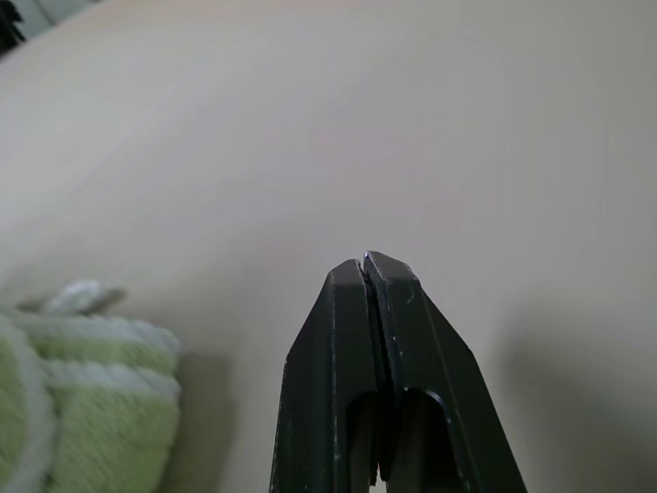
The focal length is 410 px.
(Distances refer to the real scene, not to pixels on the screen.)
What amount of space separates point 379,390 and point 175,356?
0.11 m

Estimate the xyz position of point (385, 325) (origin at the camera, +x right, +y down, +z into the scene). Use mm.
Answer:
(10, 13, 69)

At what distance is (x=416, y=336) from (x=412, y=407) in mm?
11

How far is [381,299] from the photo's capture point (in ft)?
0.24

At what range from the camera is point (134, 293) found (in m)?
0.20

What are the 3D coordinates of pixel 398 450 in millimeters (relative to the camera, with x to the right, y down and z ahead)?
(12, 32, 63)

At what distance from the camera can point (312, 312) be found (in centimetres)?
7.6

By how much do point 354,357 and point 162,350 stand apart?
110 millimetres

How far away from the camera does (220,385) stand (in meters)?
0.14

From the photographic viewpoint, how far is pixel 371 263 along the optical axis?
0.09 m

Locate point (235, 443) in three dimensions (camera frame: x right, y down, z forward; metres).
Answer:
(-0.028, 0.063, 0.129)

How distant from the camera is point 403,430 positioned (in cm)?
6.1

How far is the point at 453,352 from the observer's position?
0.07 m

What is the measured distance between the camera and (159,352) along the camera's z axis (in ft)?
0.49

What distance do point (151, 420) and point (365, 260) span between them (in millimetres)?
93

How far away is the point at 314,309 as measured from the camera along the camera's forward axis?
0.251 feet
